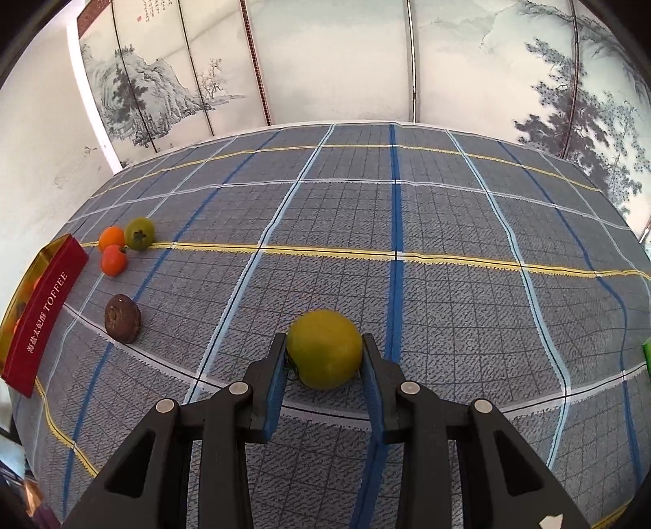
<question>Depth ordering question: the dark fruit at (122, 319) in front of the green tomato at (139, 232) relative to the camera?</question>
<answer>Yes.</answer>
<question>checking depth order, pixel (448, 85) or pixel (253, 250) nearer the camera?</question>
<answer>Pixel (253, 250).</answer>
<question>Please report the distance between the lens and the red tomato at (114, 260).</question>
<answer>19.4 centimetres.</answer>
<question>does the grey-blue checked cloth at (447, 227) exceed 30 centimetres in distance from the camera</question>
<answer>No.</answer>
